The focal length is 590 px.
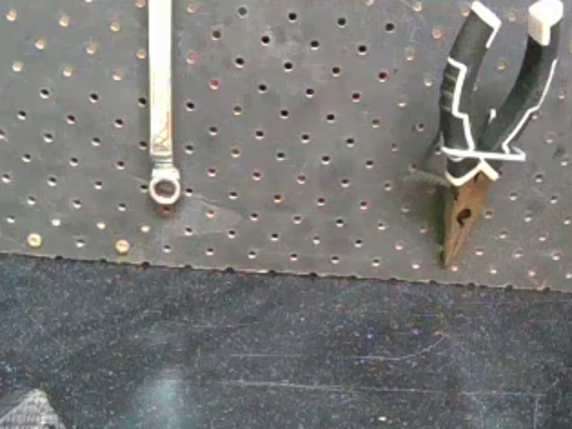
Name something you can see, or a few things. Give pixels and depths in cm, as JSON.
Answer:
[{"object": "pliers", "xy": [483, 131], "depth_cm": 31.4}, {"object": "wrench", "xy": [160, 40], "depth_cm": 30.7}]

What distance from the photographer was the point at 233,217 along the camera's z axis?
359 millimetres

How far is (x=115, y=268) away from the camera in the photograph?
369 millimetres

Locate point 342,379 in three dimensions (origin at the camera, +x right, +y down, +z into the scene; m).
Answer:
(0.030, 0.086, 0.307)

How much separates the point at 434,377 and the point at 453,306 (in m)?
0.06

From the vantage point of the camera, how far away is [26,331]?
0.32 meters

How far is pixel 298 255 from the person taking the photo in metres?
0.37

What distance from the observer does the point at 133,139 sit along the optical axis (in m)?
0.34

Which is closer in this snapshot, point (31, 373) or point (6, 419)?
point (6, 419)

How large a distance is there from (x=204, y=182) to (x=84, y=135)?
71mm

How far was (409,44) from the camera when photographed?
310mm

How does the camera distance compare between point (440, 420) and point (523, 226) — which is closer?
point (440, 420)

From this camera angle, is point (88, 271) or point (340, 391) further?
point (88, 271)

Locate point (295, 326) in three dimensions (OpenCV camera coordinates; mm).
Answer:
(6, 64, 338)

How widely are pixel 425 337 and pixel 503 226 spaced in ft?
0.28

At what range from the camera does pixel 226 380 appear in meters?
0.30

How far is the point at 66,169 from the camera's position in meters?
0.35

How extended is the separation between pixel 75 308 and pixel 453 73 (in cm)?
23.8
